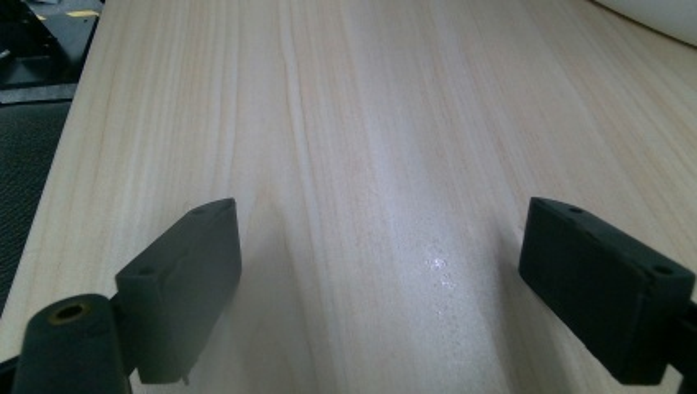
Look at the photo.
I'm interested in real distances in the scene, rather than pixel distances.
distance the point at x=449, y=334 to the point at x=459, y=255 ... 22 millimeters
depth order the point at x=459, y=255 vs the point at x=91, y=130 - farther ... the point at x=91, y=130
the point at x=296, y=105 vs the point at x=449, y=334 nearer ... the point at x=449, y=334
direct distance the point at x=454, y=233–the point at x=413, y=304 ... 25 millimeters
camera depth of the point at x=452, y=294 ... 98 millimeters
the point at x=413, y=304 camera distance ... 97 millimeters
